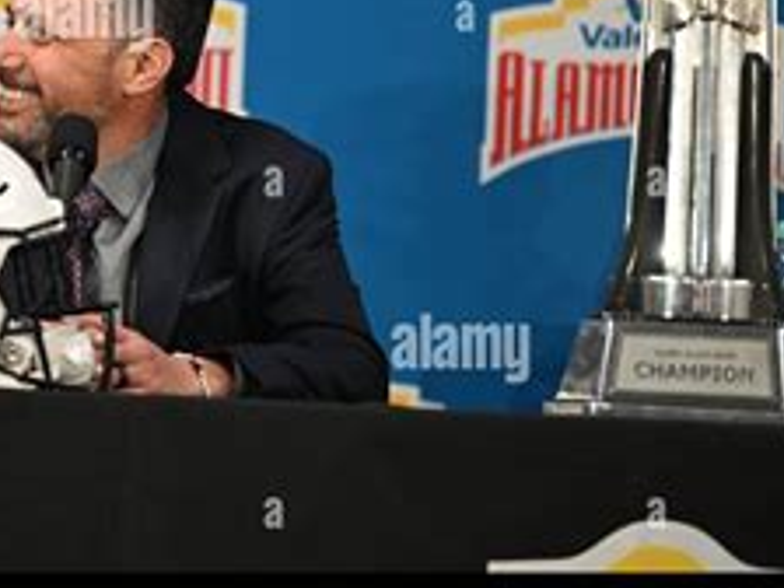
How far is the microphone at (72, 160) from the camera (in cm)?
264.5
